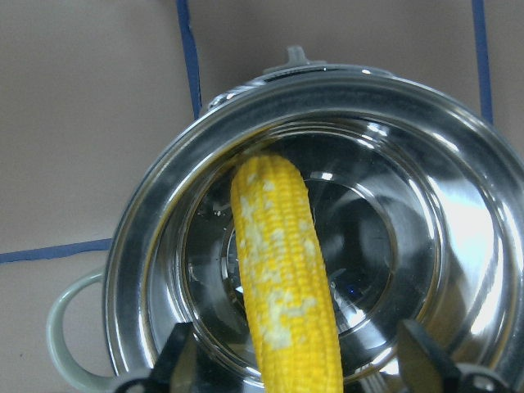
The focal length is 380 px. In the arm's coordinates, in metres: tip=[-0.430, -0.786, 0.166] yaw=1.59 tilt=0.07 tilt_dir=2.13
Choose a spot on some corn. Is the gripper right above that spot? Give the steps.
Corn: pixel (288, 304)
Where the gripper would land: (282, 294)
Error right in the image ~ 0.004 m
Error up in the image ~ -0.005 m
Image right, in the arm's axes = (cos(yaw), sin(yaw)) = (cos(1.59), sin(1.59)) = (-0.019, 1.000)
Image up, in the arm's axes = (-sin(yaw), cos(yaw)) = (-1.000, -0.019)
Move = error right * image right + error up * image up = 0.004 * (-0.019, 1.000) + (-0.005) * (-1.000, -0.019) = (0.005, 0.004) m
Goal = tip + move = (-0.430, -0.786) + (0.005, 0.004) = (-0.425, -0.782) m
Distance to move = sqrt(0.005**2 + 0.004**2) = 0.006 m
Lined up (within 0.02 m)? 0.006 < 0.02, so yes
